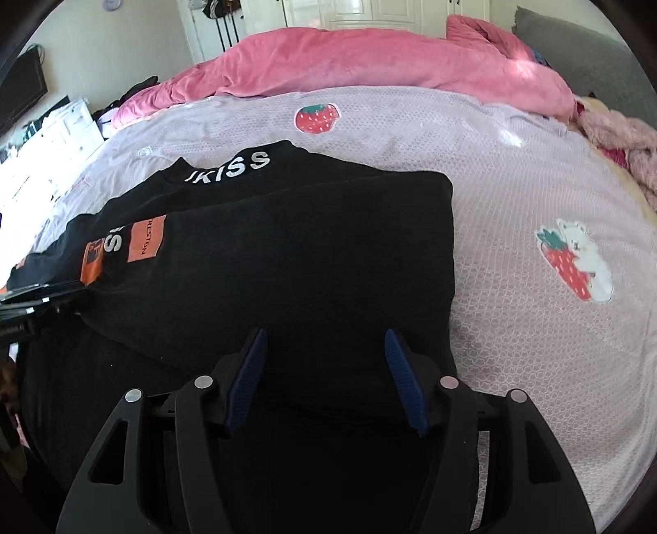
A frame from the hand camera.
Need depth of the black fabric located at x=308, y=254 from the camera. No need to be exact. roughly 14cm
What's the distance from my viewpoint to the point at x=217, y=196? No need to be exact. roughly 19cm
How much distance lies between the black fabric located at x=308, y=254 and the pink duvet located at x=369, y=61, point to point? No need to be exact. roughly 35cm
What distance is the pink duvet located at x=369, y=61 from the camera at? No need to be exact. roughly 29cm
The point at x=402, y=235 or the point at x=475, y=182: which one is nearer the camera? the point at x=402, y=235
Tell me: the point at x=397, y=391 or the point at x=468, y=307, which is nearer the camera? the point at x=397, y=391
